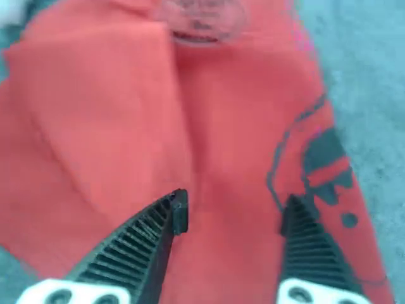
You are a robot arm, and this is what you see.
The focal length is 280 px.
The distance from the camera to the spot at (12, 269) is 168 mm.
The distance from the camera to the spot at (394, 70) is 164 mm.
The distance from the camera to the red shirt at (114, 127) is 139 mm.
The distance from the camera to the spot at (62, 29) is 130 mm.
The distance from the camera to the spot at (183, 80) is 143 mm.
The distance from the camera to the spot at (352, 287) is 79 mm.
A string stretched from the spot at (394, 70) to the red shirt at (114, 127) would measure 159 mm.
